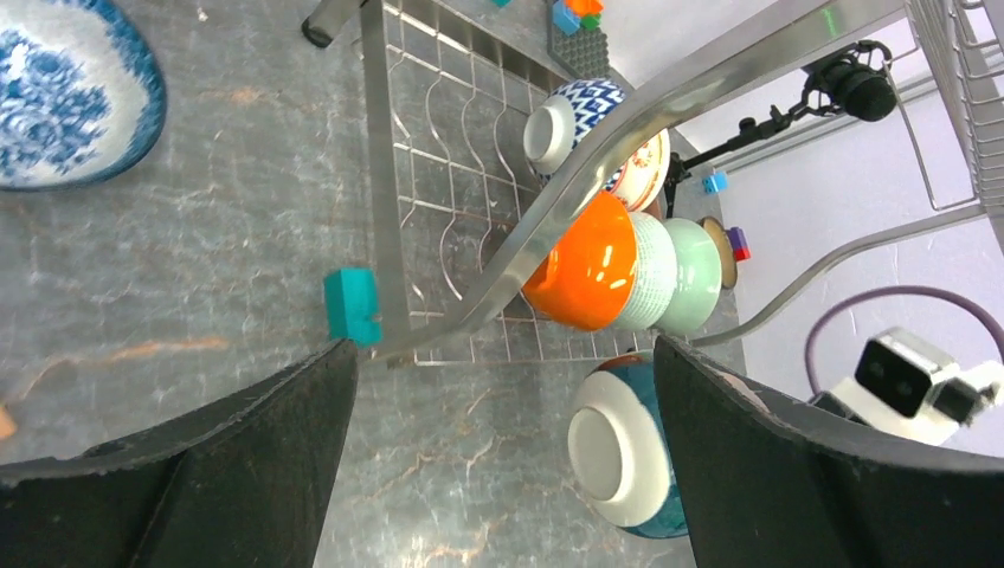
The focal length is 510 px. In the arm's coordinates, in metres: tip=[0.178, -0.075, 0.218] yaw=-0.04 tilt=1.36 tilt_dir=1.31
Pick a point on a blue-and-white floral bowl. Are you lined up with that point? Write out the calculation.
Blue-and-white floral bowl: pixel (82, 79)
Spot straight below the gripper: (239, 419)
Offset right in the image ≈ -0.113 m
Offset up in the image ≈ 0.159 m
Image right, in the arm's axes = (cos(yaw), sin(yaw)) = (cos(-0.04), sin(-0.04)) = (0.999, -0.040)
Image up, in the arm's axes = (-sin(yaw), cos(yaw)) = (0.040, 0.999)
Move = offset right × image right + offset up × image up = -0.113 × (0.999, -0.040) + 0.159 × (0.040, 0.999) = (-0.107, 0.163) m
New position = tip + move = (0.178, -0.075) + (-0.107, 0.163) = (0.071, 0.088) m
Distance to move = √((-0.107)² + 0.163²) = 0.195 m
Lined up (within 0.02 m)? 0.195 ≥ 0.02, so no
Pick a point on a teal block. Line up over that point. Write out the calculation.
Teal block: pixel (349, 283)
Spot straight below the gripper: (239, 419)
Offset right in the image ≈ 0.044 m
Offset up in the image ≈ 0.090 m
Image right, in the arm's axes = (cos(yaw), sin(yaw)) = (cos(-0.04), sin(-0.04)) = (0.999, -0.040)
Image up, in the arm's axes = (-sin(yaw), cos(yaw)) = (0.040, 0.999)
Move = offset right × image right + offset up × image up = 0.044 × (0.999, -0.040) + 0.090 × (0.040, 0.999) = (0.048, 0.088) m
New position = tip + move = (0.178, -0.075) + (0.048, 0.088) = (0.226, 0.013) m
Distance to move = √(0.048² + 0.088²) = 0.100 m
Lined up before the move (within 0.02 m)? 0.100 ≥ 0.02, so no
